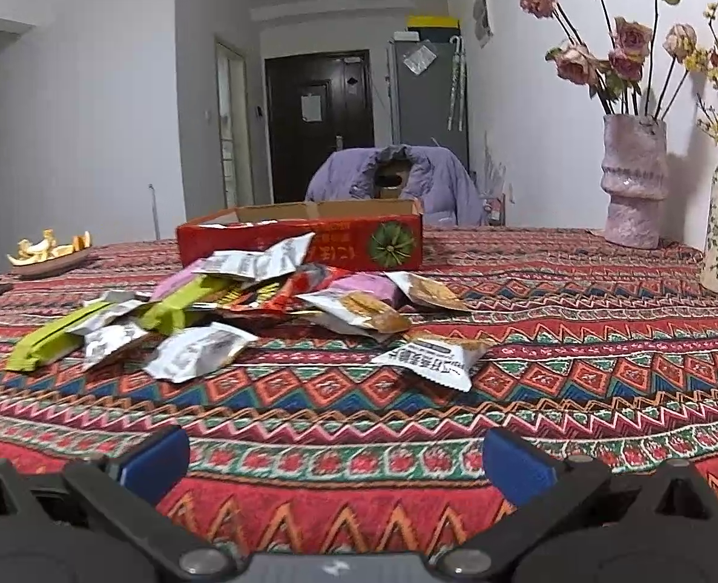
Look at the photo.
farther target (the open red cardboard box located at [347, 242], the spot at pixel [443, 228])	The spot at pixel [443, 228].
